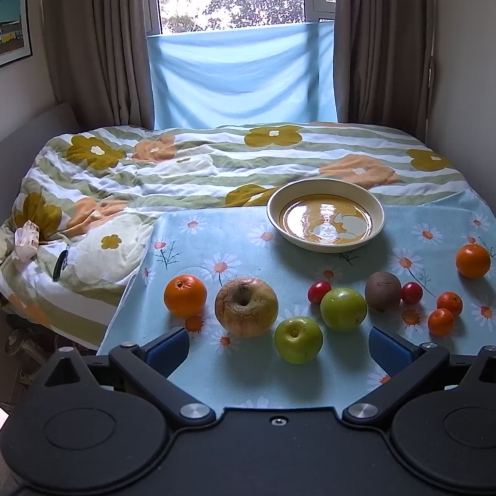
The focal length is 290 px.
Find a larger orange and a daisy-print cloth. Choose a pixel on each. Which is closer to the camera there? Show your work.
Larger orange: pixel (184, 297), depth ≈ 34.1 cm
Daisy-print cloth: pixel (225, 371), depth ≈ 31.0 cm
Compare the depths: 31.0 < 34.1
Answer: daisy-print cloth
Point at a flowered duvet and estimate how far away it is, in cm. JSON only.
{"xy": [95, 190], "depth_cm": 97.3}
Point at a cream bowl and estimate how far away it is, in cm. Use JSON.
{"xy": [301, 188], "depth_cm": 53.2}
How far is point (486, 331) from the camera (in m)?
0.317
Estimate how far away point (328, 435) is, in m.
0.054
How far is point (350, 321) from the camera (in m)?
0.315
